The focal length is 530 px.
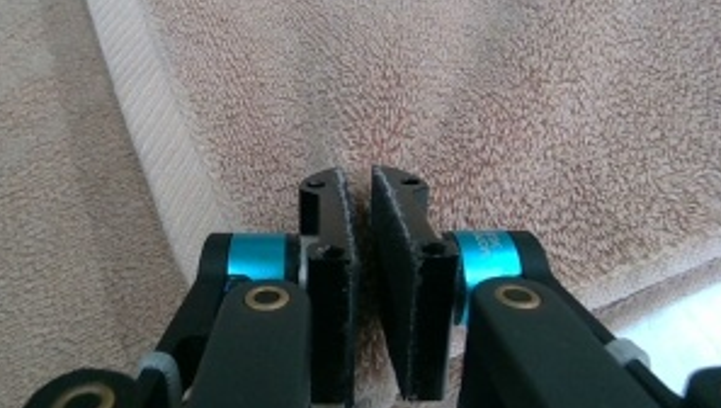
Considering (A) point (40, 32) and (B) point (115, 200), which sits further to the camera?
(A) point (40, 32)

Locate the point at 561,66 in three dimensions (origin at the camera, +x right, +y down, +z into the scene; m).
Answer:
(0.062, -0.043, 0.171)

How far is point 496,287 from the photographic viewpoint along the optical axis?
7.5cm

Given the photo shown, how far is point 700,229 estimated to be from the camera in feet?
0.452

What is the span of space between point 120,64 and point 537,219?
14.2cm

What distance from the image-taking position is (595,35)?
0.578 ft

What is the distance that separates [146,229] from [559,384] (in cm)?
13.7

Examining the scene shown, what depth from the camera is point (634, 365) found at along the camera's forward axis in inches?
2.66

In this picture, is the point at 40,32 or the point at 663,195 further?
the point at 40,32

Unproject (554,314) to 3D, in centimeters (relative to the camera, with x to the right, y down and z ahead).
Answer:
(2.4, 1.4, 7.0)

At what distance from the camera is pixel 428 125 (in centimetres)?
16.1

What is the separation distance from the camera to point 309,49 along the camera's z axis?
0.172 m

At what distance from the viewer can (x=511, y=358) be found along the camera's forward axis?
6.3 cm

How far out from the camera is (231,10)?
0.181 metres

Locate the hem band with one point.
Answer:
(134, 95)

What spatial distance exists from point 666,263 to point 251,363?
0.370ft

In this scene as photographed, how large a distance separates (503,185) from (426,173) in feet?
0.068

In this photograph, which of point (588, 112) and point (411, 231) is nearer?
point (411, 231)
